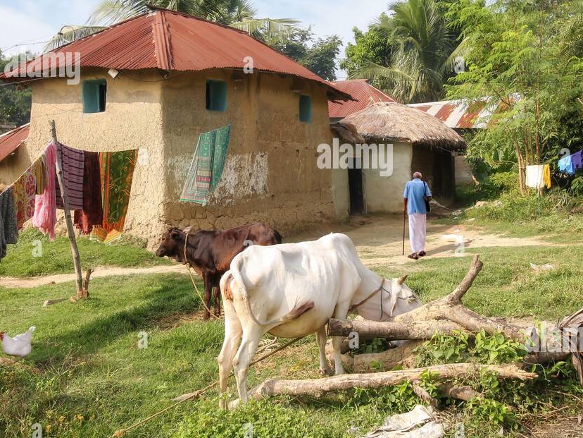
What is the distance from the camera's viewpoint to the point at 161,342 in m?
7.09

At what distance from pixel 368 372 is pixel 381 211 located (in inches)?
576

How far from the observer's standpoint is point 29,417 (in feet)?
16.2

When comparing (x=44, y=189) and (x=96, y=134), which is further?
(x=96, y=134)

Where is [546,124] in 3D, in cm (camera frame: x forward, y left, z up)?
(1698, -766, 283)

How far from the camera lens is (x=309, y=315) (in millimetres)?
5342

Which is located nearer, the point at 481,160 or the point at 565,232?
the point at 565,232

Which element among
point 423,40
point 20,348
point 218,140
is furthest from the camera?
point 423,40

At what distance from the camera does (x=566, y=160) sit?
16777mm

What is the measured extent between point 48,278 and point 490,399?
8.95 metres

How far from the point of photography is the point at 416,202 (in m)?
11.8

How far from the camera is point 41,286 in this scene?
10480 millimetres

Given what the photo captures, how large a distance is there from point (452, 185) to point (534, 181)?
251 inches

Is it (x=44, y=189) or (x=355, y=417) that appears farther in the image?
(x=44, y=189)

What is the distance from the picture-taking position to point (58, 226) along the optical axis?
13.6 meters

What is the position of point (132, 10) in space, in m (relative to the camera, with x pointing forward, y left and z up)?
(20.90, 5.50, 7.26)

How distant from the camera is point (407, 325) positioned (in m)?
5.35

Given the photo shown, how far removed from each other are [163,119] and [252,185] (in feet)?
8.83

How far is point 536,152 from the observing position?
17387mm

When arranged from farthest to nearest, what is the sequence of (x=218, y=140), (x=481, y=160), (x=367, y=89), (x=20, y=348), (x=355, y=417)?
1. (x=367, y=89)
2. (x=481, y=160)
3. (x=218, y=140)
4. (x=20, y=348)
5. (x=355, y=417)

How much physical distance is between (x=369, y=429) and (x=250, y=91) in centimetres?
1075

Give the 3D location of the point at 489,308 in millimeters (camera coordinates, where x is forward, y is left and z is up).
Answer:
(7057, -2411, -1095)

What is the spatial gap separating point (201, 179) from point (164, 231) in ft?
5.38
